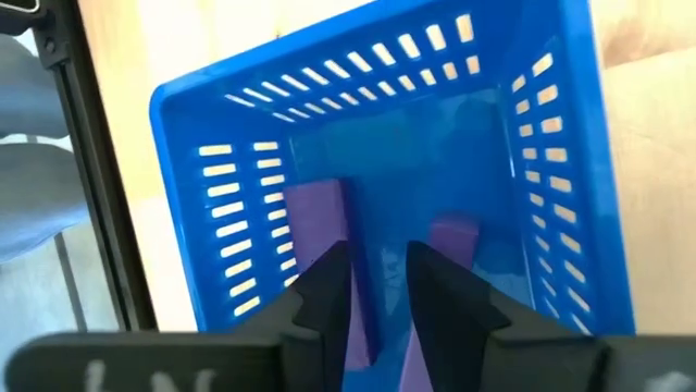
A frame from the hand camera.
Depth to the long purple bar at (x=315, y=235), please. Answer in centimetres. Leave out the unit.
13.4
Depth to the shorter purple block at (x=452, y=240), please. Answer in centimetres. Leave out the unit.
10.9
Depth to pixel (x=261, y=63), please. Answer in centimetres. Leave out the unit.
9.0
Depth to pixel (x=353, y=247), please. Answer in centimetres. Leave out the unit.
13.5
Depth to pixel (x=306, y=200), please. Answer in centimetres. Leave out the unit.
13.3
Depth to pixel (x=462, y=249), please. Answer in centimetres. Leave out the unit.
10.8
